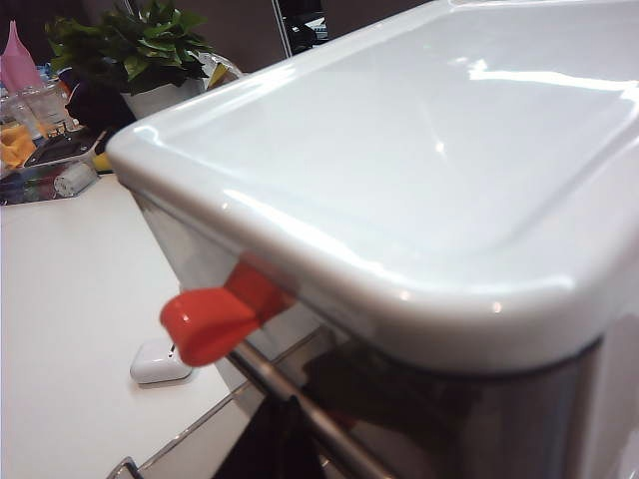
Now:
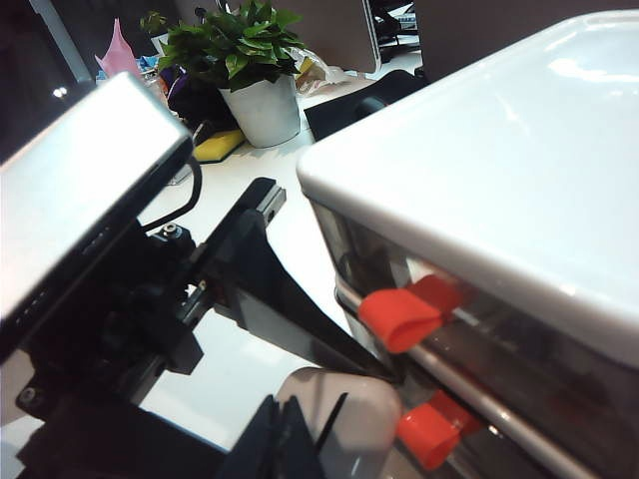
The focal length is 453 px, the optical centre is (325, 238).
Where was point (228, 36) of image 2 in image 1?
[126, 36]
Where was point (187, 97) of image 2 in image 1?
[87, 102]
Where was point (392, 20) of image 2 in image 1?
[308, 30]
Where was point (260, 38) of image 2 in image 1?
[162, 39]
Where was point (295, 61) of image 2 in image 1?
[202, 64]
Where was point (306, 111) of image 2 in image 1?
hidden
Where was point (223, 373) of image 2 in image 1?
[111, 401]
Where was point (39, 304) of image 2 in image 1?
out of view
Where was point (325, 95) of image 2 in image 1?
hidden
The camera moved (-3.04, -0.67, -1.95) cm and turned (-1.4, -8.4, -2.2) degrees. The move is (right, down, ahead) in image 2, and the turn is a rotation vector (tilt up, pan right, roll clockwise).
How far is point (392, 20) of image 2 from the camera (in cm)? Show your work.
Match in image 1: (308, 30)
Lens distortion: small
Without the rotation = (308, 30) rotated by (1.4, 8.4, 2.2) degrees = (383, 16)
Parallax in x = 383 - 392 = -9 px, too small to triangulate
Depth: about 145.1 cm
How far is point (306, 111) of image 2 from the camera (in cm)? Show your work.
Match in image 1: hidden, so can't triangulate
Depth: about 100.5 cm
